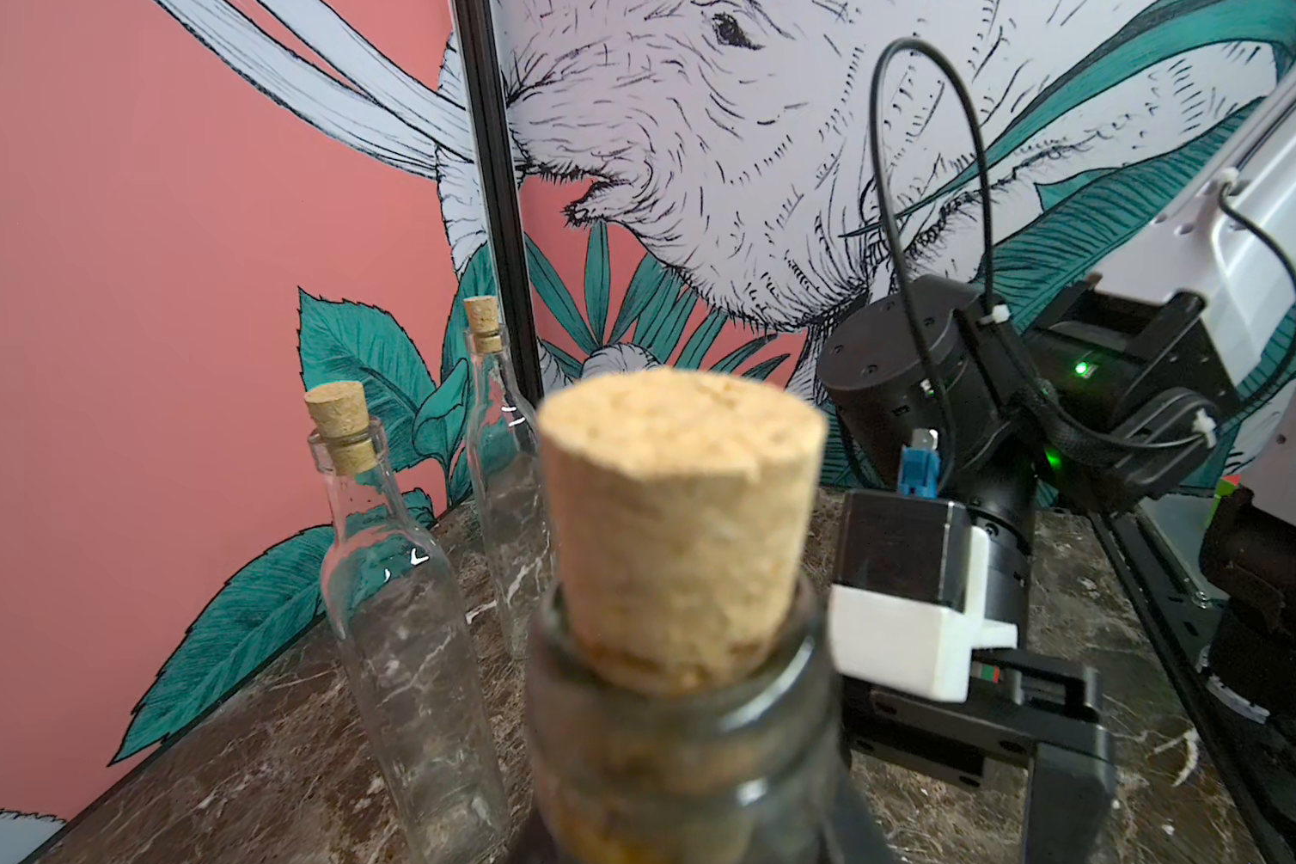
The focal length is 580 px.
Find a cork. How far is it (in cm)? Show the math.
Pixel: (336, 402)
Edge pixels: (332, 383), (351, 474)
Apparent span = sqrt((351 - 332)**2 + (474 - 383)**2) = 93 px
Physical span ~ 3.8 cm
Distance from the camera = focal length * physical span / apparent span = 580 * 3.8 / 93 = 23.7 cm
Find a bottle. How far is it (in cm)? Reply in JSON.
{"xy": [394, 599], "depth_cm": 26.6}
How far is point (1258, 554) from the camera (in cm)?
36.0
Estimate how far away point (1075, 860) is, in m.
0.16
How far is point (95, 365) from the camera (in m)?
0.40
